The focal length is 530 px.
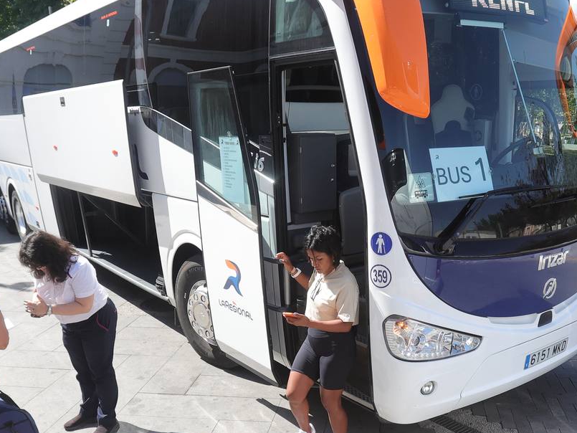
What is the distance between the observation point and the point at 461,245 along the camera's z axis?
3.36m

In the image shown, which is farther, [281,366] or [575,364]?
[575,364]

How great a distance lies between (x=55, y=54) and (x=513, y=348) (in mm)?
6444

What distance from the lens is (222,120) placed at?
13.8ft

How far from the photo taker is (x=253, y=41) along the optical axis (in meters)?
3.95

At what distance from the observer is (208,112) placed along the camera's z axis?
4.37m

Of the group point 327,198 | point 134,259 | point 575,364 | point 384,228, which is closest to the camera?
point 384,228

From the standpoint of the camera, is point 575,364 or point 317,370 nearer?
point 317,370

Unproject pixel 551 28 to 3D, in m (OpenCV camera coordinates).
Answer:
(1.84, -1.33, 4.09)

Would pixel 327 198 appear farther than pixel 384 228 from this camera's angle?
Yes

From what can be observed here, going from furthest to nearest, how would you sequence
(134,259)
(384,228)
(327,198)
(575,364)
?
(134,259) → (575,364) → (327,198) → (384,228)

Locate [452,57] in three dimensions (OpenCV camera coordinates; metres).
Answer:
(1.00, -0.98, 3.48)

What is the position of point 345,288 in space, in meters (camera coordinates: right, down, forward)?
(0.34, 0.45, 3.37)

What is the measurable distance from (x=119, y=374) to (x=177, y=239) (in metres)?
1.46

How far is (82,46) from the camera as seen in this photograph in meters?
6.25

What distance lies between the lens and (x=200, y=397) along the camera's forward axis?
4628 millimetres

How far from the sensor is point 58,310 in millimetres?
3501

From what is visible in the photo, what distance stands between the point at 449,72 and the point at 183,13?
237cm

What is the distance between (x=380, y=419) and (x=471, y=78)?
2647 mm

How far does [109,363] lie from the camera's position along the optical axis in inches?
155

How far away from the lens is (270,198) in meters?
3.83

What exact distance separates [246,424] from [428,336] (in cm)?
175

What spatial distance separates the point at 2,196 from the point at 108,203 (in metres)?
4.67
